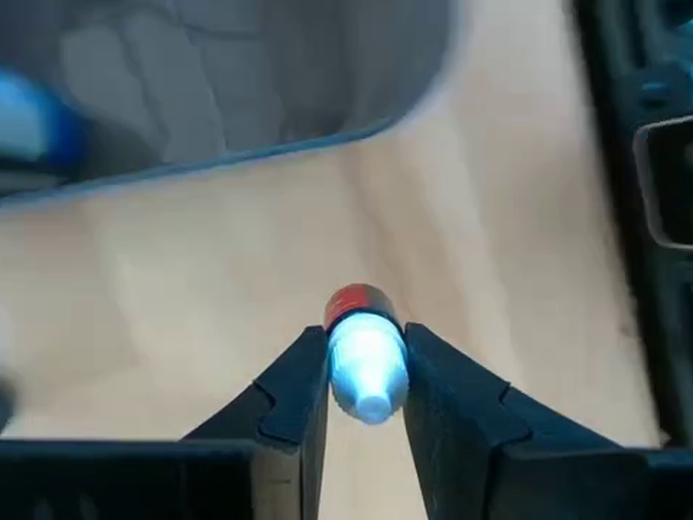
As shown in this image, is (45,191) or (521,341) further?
(521,341)

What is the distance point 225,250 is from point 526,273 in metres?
0.113

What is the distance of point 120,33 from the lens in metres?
0.161

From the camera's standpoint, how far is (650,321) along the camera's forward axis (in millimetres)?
187

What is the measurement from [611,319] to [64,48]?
22.7 centimetres

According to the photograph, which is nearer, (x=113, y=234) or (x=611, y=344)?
(x=113, y=234)

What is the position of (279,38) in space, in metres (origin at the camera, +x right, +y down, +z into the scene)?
(-0.024, -0.079, 0.166)

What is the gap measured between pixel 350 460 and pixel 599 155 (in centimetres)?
14.8

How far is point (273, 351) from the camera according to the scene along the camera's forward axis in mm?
177

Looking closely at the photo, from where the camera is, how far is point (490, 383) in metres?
0.076

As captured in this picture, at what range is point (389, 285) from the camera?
0.178 m

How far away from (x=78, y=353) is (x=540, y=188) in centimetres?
18.5

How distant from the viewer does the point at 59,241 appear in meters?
0.166

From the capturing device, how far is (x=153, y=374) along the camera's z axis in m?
0.173

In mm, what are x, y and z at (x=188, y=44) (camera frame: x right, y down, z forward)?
(-57, -78, 164)

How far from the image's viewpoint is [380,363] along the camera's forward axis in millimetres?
85

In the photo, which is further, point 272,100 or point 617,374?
point 617,374

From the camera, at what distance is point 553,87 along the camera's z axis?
0.173 meters

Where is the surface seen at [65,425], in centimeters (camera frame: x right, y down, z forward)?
(-10.9, 6.4, 17.1)

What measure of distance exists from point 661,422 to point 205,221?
19.5 cm

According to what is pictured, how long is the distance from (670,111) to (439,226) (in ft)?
0.276
